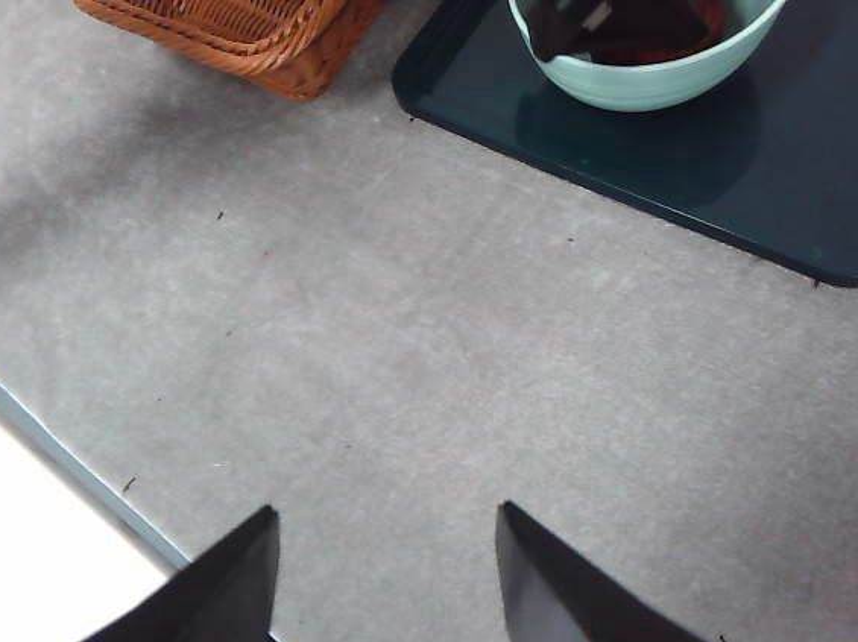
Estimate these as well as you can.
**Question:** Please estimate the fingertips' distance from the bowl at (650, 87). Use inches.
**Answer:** 9.7in

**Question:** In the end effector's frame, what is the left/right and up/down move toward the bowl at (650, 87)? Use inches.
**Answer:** 4.4in to the right, then 3.0in up

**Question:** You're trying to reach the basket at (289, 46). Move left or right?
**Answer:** Left

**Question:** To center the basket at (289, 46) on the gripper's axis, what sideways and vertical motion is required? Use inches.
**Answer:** 1.9in to the left, then 3.7in up

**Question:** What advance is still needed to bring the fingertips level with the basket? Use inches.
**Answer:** 10.7in

